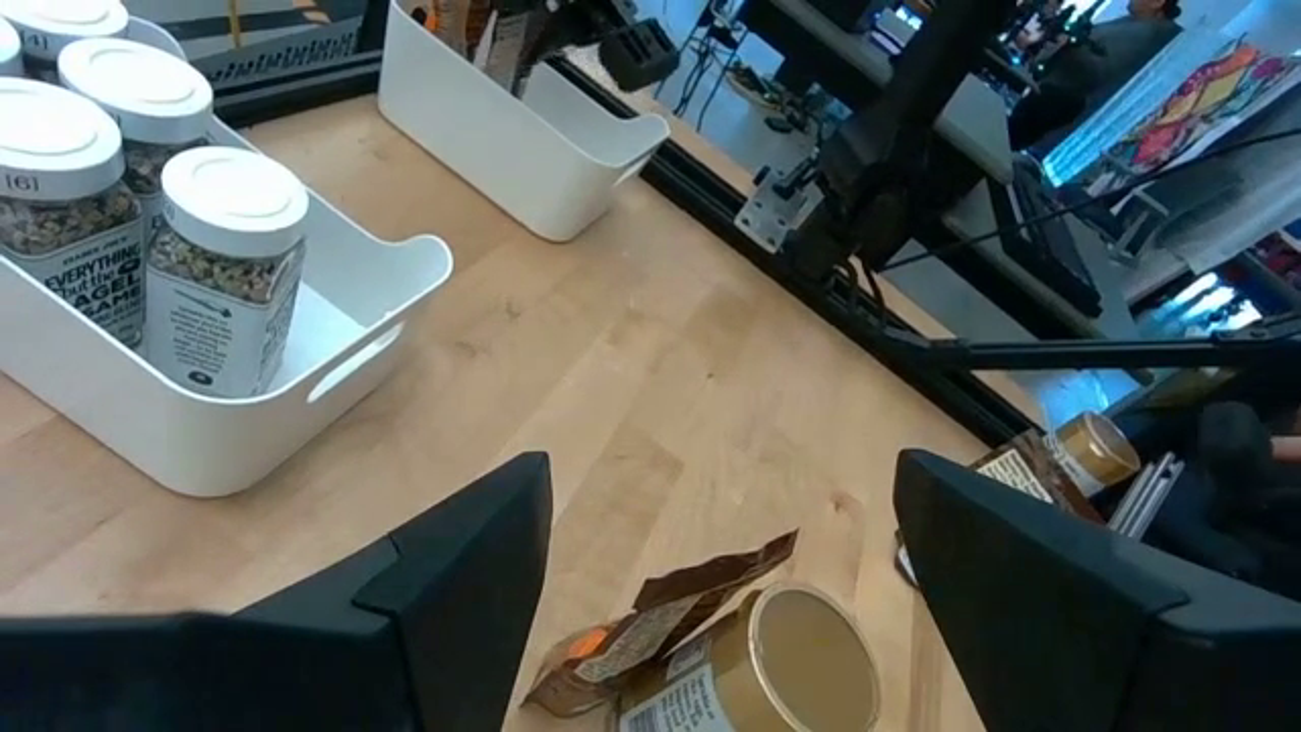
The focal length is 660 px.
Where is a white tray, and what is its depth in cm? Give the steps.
Position in the image: (543, 151)
Opposite edges: (380, 76), (616, 184)
Size in pixels = sqrt((616 - 380)^2 + (184 - 76)^2) = 260 px
True size ≈ 18.5 cm
Distance = focal length * true size / size in pixels = 660 * 18.5 / 260 = 47.0 cm
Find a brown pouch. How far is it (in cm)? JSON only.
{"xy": [594, 659], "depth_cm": 24.0}
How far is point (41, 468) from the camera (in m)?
0.243
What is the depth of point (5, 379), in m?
0.254
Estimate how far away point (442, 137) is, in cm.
47.1
